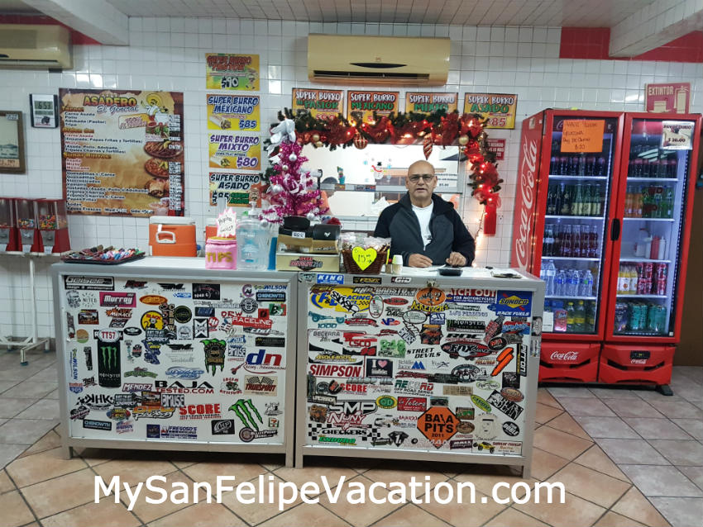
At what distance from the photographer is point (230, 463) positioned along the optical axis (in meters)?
3.04

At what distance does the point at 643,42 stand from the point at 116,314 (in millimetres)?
4586

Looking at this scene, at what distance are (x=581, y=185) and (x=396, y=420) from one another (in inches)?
114

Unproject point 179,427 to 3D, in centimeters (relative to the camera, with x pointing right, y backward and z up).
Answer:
(-101, -296, -97)

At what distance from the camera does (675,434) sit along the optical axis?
3.62 meters

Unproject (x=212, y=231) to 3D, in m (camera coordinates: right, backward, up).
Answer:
(-0.99, -3.56, 0.23)

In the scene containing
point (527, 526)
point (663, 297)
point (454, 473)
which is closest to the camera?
point (527, 526)

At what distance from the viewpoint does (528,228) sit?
4.58 meters

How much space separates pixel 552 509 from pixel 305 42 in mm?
4250

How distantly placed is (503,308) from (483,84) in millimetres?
2802

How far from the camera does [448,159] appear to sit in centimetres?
476

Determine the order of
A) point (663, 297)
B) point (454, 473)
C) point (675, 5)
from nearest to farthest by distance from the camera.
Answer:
point (454, 473), point (675, 5), point (663, 297)

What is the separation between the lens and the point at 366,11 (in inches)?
175

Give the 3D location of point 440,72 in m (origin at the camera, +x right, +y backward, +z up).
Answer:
(0.80, -4.54, 1.73)

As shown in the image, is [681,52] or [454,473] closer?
[454,473]

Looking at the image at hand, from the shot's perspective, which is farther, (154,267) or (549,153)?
(549,153)

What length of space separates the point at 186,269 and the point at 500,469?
222cm

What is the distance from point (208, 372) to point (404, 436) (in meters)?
1.20

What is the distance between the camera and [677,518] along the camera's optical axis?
265 cm

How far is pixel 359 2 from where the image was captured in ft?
13.9

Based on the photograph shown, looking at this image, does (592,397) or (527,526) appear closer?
(527,526)

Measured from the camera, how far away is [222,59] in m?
4.75

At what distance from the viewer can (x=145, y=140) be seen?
4.87 meters
